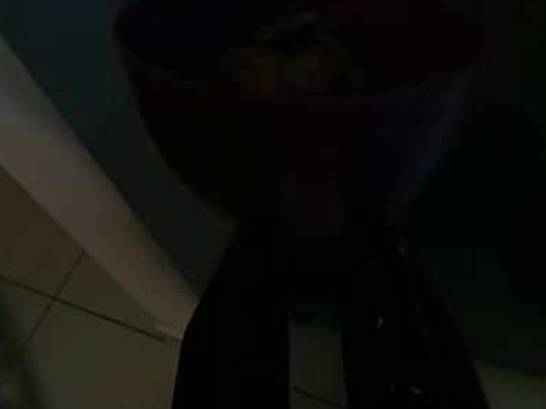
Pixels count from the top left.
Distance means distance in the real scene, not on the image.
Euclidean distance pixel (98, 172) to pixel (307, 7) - 30.6 cm
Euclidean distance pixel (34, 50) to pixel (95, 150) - 9.5 cm
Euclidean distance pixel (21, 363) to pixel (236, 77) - 101.7 cm
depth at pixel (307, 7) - 16.2 cm
